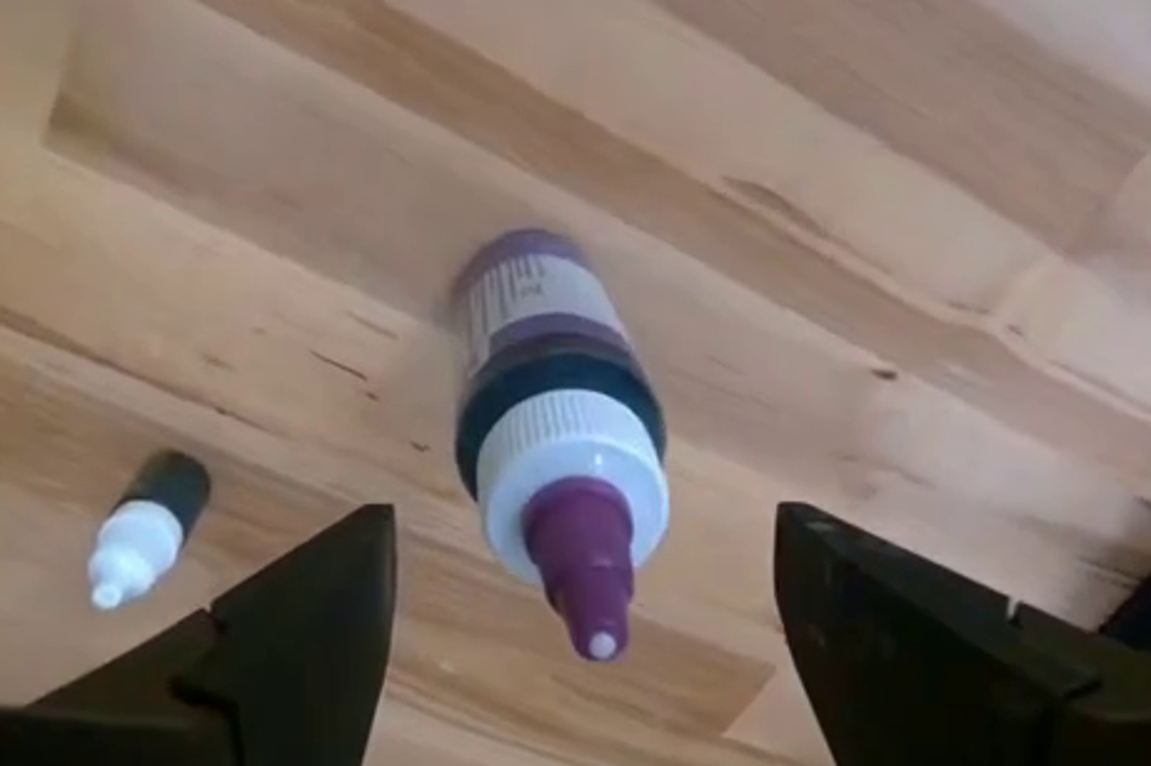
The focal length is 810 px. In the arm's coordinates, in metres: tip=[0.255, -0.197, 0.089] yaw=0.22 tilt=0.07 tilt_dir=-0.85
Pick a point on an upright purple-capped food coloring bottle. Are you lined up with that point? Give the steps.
Upright purple-capped food coloring bottle: pixel (553, 420)
Going straight down, the gripper lands at: (593, 536)
Error right in the image ~ -0.005 m
Error up in the image ~ 0.014 m
Image right, in the arm's axes = (cos(yaw), sin(yaw)) = (cos(0.22), sin(0.22)) = (0.976, 0.218)
Image up, in the arm's axes = (-sin(yaw), cos(yaw)) = (-0.218, 0.976)
Move = error right * image right + error up * image up = -0.005 * (0.976, 0.218) + 0.014 * (-0.218, 0.976) = (-0.008, 0.013) m
Goal = tip + move = (0.255, -0.197) + (-0.008, 0.013) = (0.247, -0.184) m
Distance to move = sqrt((-0.008)**2 + 0.013**2) = 0.015 m
Lined up (within 0.02 m)? 0.015 < 0.02, so yes
